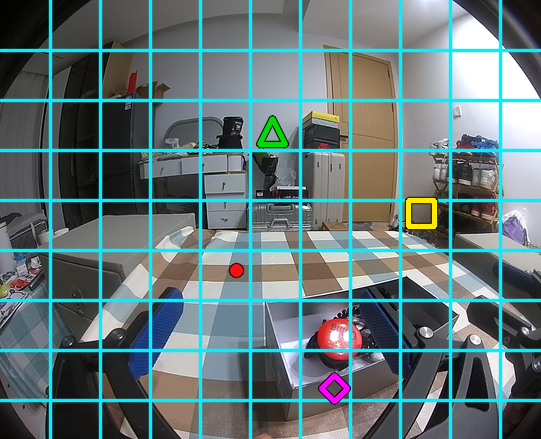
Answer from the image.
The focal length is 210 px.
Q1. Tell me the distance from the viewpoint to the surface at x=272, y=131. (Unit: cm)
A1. 196

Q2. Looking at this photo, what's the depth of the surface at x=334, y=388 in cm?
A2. 11

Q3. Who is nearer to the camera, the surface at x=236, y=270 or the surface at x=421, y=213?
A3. surface at x=236, y=270

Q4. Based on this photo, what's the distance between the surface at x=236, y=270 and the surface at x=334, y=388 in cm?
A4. 29

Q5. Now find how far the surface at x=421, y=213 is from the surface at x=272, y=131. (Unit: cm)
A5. 182

